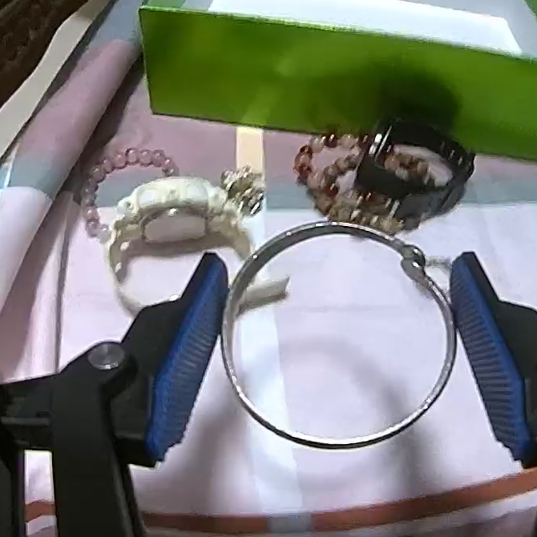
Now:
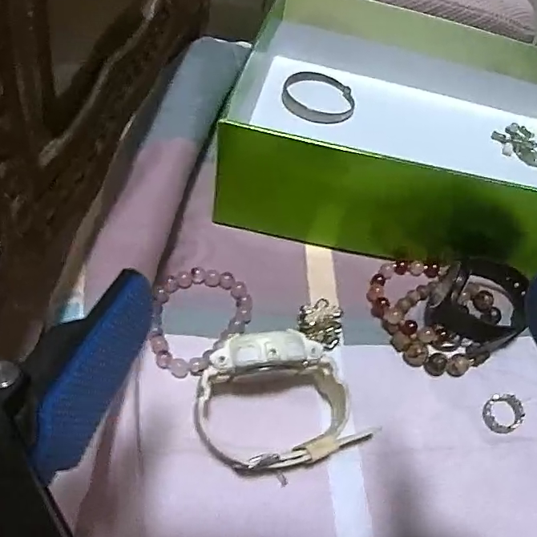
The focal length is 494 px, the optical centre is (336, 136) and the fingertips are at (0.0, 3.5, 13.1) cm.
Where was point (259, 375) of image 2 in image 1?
[169, 227]
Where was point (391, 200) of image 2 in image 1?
[325, 78]
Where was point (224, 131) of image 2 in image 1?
[148, 15]
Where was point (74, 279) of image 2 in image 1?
[10, 147]
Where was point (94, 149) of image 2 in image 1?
[27, 36]
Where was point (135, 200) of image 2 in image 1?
[71, 84]
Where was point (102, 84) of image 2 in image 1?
out of view
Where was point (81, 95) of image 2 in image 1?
out of view
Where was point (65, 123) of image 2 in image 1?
out of view
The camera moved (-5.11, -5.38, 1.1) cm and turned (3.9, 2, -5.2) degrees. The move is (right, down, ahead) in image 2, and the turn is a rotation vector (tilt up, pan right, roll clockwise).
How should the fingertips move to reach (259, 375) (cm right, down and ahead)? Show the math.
Same point in image 1: (169, 227)
Lens distortion: too large to triangulate
Depth ≈ 18.1 cm
Right of the camera ≈ -3.1 cm
Down from the camera ≈ 9.7 cm
From the fingertips = (right, down, depth) − fingertips = (-3.1, 9.7, 18.1) − (0.0, 3.5, 13.1) = (-3.1, 6.2, 5.0) cm
If I closed now, would that point be between the fingertips? no
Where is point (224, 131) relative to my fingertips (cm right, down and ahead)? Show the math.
Same point in image 1: (148, 15)
Lens distortion: too large to triangulate
Depth ≈ 23.1 cm
Right of the camera = (x − centre x) × depth ÷ focal length = (224 − 336) × 23.1 ÷ 494 = -5.2 cm
Down from the camera = (y − centre y) × depth ÷ focal length = (131 − 136) × 23.1 ÷ 494 = -0.2 cm
From the fingertips = (right, down, depth) − fingertips = (-5.2, -0.2, 23.1) − (0.0, 3.5, 13.1) = (-5.2, -3.7, 10.0) cm
If I closed now, would that point be between the fingertips? no
